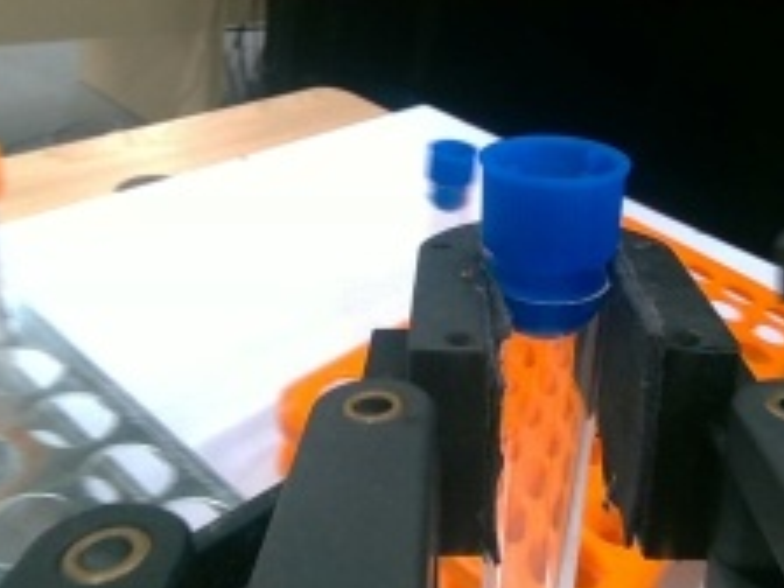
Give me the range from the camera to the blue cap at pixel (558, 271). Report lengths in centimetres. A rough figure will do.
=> 9
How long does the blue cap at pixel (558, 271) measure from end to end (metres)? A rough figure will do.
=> 0.03
